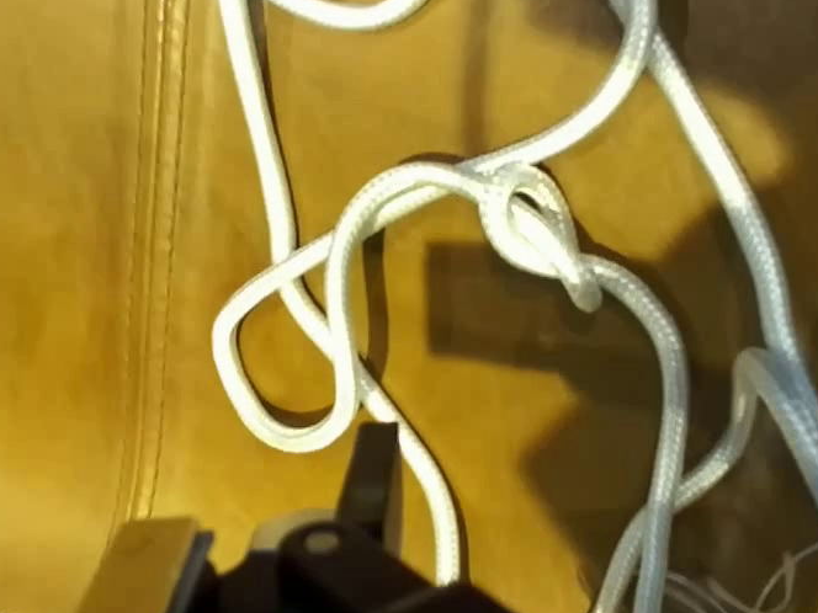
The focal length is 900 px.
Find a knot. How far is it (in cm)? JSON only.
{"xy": [526, 223], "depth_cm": 21.9}
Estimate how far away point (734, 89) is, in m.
0.205
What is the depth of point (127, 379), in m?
0.270
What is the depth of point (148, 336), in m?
0.263
